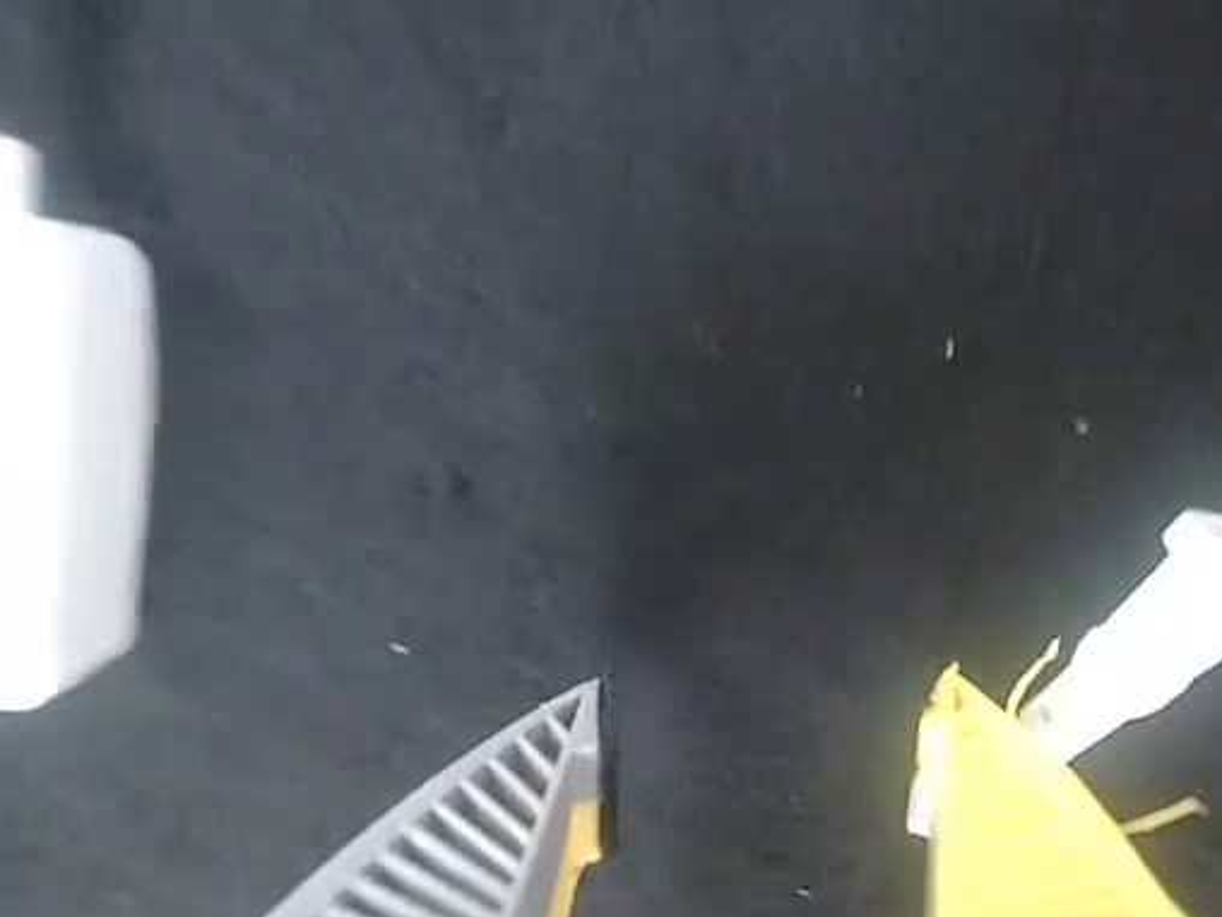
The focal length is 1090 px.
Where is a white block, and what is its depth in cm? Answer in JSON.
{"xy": [54, 458], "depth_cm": 11.4}
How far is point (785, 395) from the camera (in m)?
0.121
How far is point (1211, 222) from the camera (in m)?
0.114
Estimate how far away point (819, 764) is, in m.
0.133
